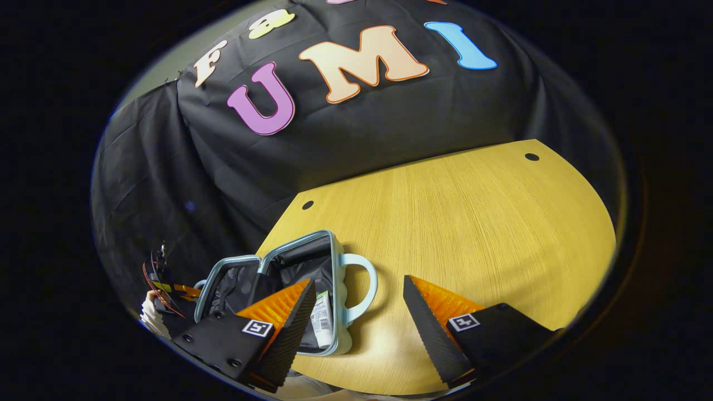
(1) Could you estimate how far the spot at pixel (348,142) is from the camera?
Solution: Roughly 602 mm.
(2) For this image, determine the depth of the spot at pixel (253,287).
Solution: That's 311 mm.
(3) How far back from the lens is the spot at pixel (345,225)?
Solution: The spot at pixel (345,225) sits about 504 mm away.
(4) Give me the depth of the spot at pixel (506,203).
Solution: Close to 319 mm.
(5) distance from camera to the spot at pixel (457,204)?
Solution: Depth: 393 mm.
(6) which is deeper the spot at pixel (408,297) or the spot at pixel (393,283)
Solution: The spot at pixel (393,283) is deeper.
